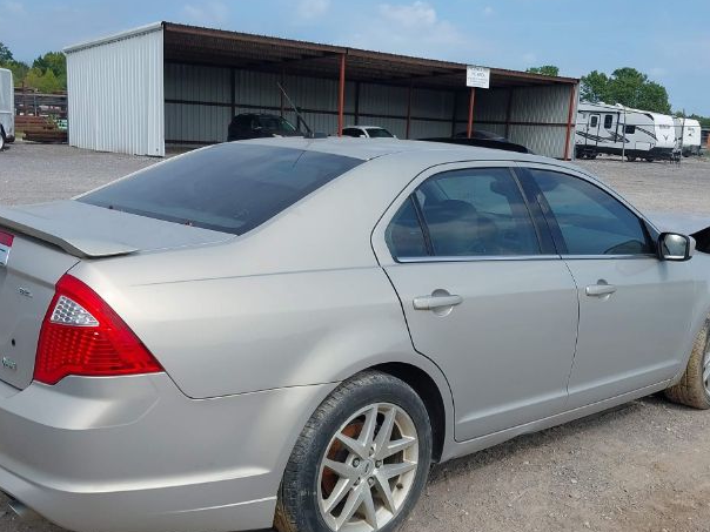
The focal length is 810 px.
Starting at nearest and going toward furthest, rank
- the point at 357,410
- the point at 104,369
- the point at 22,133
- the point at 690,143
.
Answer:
the point at 104,369 < the point at 357,410 < the point at 22,133 < the point at 690,143

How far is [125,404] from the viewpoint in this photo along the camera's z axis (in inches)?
97.7

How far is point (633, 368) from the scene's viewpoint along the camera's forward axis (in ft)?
14.0

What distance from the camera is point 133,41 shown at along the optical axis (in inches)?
1061

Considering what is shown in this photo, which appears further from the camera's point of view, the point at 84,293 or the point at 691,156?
the point at 691,156

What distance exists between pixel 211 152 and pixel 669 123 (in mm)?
42904

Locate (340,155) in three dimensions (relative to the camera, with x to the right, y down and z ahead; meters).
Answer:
(-0.06, -0.47, 3.52)

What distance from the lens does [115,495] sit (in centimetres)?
251

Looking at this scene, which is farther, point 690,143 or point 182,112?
point 690,143

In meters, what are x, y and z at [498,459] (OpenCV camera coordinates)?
(0.73, 0.99, 4.10)

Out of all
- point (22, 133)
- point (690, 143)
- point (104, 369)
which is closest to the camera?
point (104, 369)

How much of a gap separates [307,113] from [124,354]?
39028 mm

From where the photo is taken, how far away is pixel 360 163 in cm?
337

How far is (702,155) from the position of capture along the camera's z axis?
58.0 m

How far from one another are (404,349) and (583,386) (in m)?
1.34

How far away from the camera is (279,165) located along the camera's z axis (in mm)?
3565

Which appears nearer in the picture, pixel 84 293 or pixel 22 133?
pixel 84 293

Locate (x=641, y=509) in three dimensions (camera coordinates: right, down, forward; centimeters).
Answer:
(129, 110, 362)

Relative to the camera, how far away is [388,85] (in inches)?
1683

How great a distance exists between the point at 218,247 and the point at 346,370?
2.02ft

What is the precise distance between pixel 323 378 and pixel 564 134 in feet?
118

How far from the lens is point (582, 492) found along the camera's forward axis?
3756 mm

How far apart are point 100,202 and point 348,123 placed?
3831 centimetres
